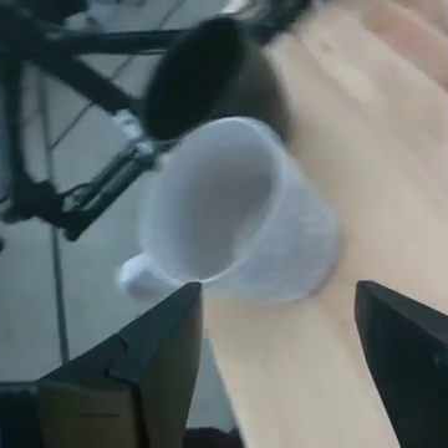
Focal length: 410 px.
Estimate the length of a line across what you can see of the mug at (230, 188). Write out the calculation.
True size ≈ 10.5 cm
Opposite edges: (226, 292), (233, 117)
Apparent size = √((233 - 226)² + (292 - 117)²) = 175 px
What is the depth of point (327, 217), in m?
0.252
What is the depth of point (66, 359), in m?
2.089
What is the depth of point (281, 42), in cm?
37.7
